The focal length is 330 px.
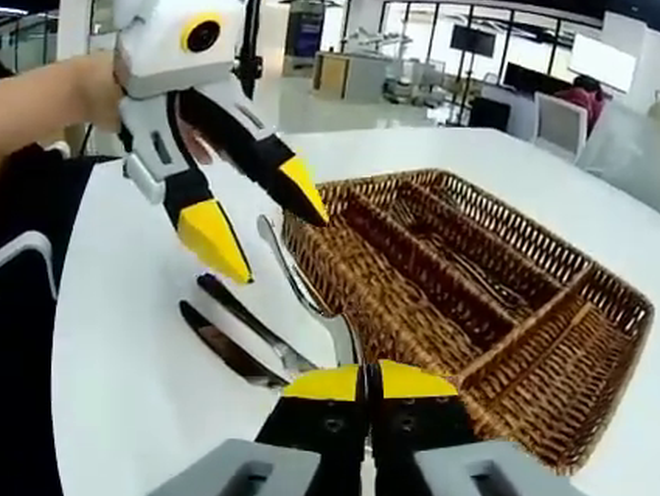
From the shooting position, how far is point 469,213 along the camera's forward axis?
0.418 meters

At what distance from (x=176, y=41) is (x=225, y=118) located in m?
0.062

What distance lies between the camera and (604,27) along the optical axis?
251.8 cm

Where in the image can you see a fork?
[303, 282]

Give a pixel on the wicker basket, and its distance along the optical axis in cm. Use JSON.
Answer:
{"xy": [556, 391], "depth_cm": 20.1}

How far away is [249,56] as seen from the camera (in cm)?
71.1

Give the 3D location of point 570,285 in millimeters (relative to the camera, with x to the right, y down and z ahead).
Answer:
(217, 40, 241)

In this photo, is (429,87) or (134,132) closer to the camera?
(134,132)

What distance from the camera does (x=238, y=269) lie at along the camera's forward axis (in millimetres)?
161

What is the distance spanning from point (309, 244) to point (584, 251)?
15.99 inches

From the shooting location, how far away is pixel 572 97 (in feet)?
4.763

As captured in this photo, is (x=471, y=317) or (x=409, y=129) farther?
(x=409, y=129)

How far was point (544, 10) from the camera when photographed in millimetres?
3358

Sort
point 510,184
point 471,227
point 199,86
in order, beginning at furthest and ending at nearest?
point 510,184 → point 471,227 → point 199,86

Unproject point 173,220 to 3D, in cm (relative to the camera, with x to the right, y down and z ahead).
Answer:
(-8.2, -1.3, 15.7)

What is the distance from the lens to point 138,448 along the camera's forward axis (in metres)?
0.157

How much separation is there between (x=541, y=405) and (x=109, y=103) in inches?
14.81

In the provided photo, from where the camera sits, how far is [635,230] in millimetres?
461

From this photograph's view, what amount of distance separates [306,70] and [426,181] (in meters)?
5.845
